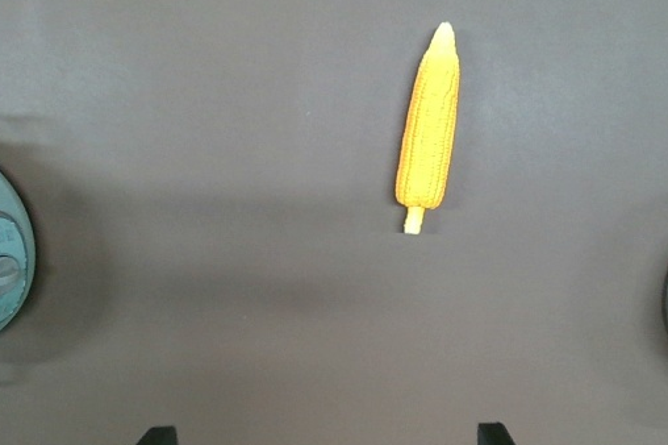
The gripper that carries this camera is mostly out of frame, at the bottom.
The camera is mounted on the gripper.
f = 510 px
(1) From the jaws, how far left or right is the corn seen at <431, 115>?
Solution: Roughly 8.0 centimetres to the right.
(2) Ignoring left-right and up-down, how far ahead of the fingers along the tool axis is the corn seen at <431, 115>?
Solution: 34.4 centimetres more.
